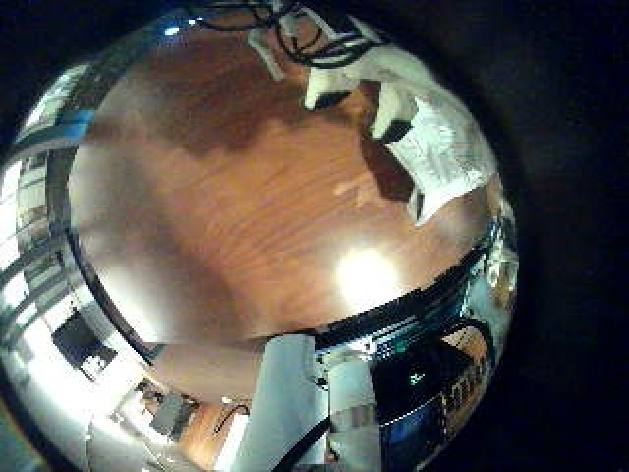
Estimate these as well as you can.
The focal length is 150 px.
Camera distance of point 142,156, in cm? About 13.7 cm
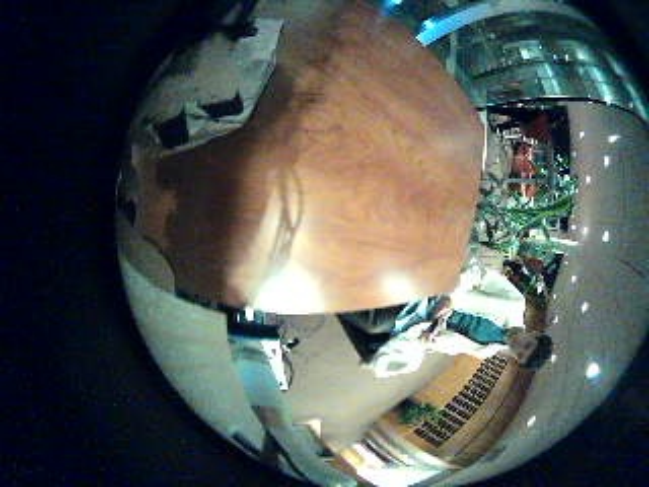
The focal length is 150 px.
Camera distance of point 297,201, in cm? About 16.1 cm
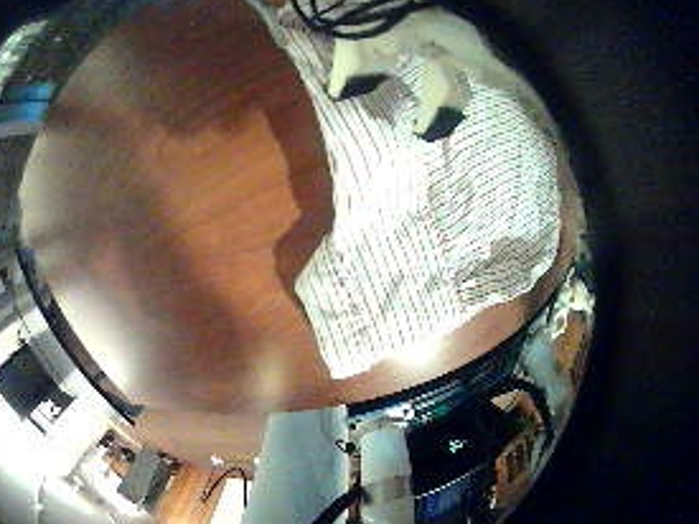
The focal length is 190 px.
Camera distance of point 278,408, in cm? About 20.2 cm
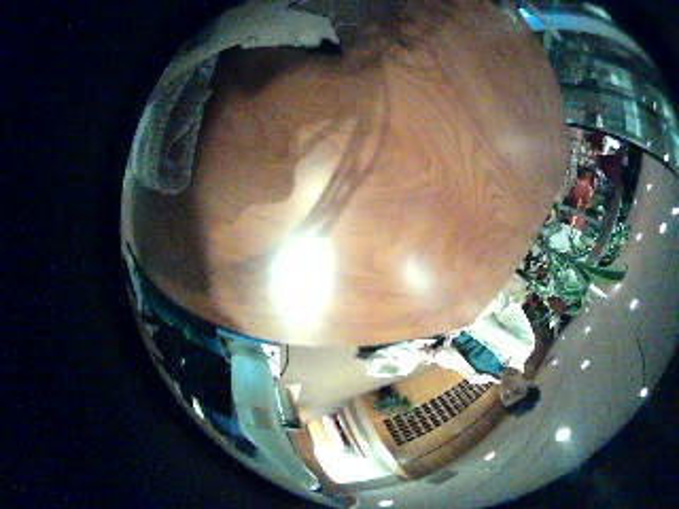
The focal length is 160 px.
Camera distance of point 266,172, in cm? About 7.6 cm
